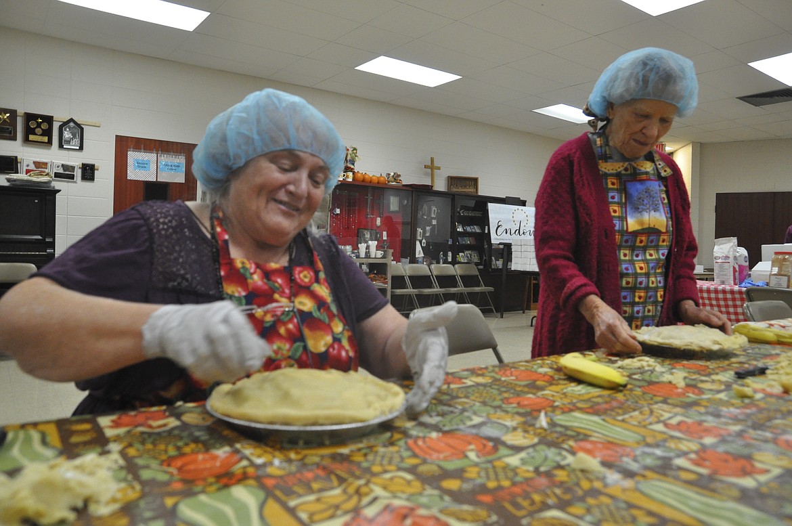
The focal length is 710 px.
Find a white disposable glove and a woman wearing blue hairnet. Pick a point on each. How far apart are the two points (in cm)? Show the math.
White disposable glove: at (206, 340), depth ≈ 100.7 cm
Woman wearing blue hairnet: at (619, 216), depth ≈ 181.6 cm
Difference in the image plane ≈ 86.8 cm
Depth difference = 181.6 − 100.7 = 80.9 cm
Distance = √(difference in the image plane² + depth difference²) = √(86.8² + 80.9²) = 118.7 cm
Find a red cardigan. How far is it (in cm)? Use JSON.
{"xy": [594, 249], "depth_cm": 176.6}
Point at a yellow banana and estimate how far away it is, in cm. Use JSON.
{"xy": [591, 371], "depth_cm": 130.5}
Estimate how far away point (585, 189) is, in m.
1.79
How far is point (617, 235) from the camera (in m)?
1.80
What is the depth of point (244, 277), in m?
1.32
